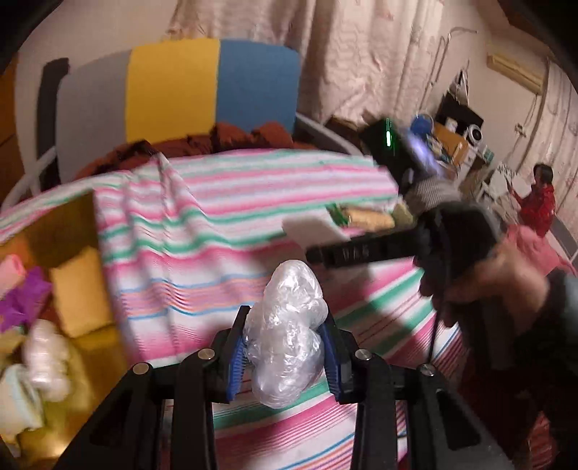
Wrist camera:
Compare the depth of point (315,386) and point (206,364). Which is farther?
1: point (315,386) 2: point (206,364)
1
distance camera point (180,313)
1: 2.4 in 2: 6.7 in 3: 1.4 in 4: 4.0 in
2
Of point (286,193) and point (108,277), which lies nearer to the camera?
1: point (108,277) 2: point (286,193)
1
